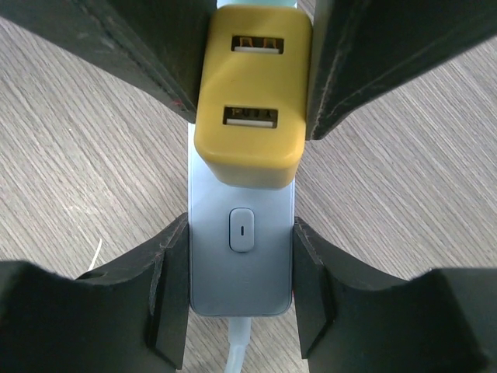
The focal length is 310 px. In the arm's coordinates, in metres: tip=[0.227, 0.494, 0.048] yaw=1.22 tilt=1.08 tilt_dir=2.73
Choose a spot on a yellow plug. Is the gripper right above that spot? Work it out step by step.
Yellow plug: at (252, 99)
Spot straight below the gripper: (243, 222)
Gap right in the image ≈ -0.005 m (measured parallel to the ground, though from here the point appears right of the landing spot)
Gap up in the image ≈ 0.020 m
Image right, in the arm's axes = (cos(yaw), sin(yaw)) = (cos(1.22), sin(1.22)) = (0.344, 0.939)
Image up, in the arm's axes = (-sin(yaw), cos(yaw)) = (-0.939, 0.344)
Move = gap right × image right + gap up × image up = -0.005 × (0.344, 0.939) + 0.020 × (-0.939, 0.344) = (-0.020, 0.002) m
New position = tip + move = (0.227, 0.494) + (-0.020, 0.002) = (0.207, 0.496) m
Distance to move = √((-0.020)² + 0.002²) = 0.02010 m
Lined up (within 0.02 m)? 0.02010 ≥ 0.02, so no
